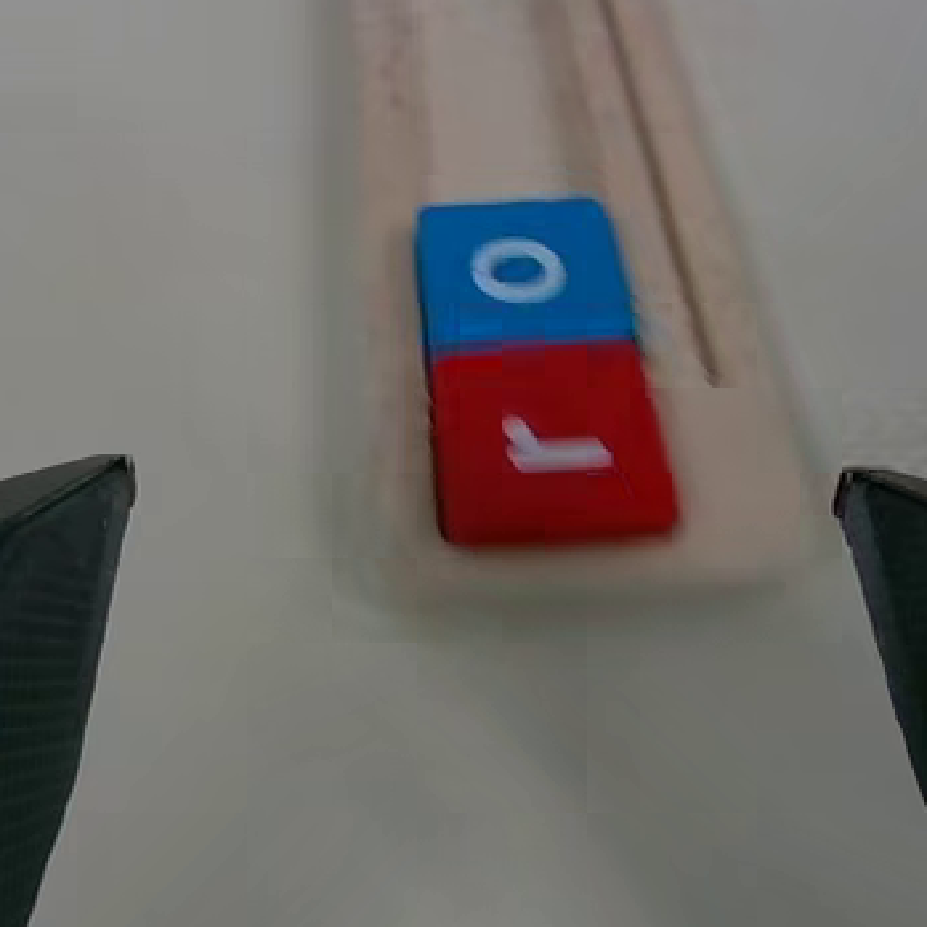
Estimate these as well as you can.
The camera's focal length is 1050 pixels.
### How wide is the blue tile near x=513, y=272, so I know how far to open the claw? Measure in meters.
0.030

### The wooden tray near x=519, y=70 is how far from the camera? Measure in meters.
0.201

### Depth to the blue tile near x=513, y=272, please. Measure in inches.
6.1

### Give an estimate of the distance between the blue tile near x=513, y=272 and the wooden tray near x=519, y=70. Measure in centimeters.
6.5

